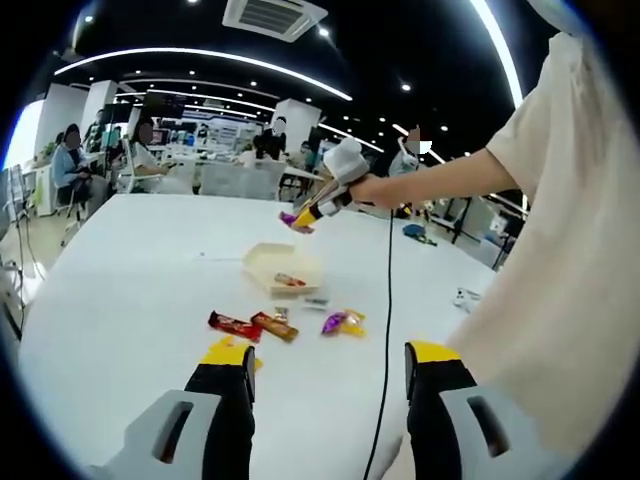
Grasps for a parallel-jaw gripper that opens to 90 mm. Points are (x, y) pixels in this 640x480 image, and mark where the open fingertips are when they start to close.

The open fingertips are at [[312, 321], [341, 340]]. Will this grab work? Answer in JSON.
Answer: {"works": false, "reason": "slips"}

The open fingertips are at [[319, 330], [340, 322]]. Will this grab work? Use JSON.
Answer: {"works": false, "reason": "finger_hits_object"}

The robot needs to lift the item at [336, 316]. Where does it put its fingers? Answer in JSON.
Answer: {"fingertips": [[318, 317], [346, 335]]}

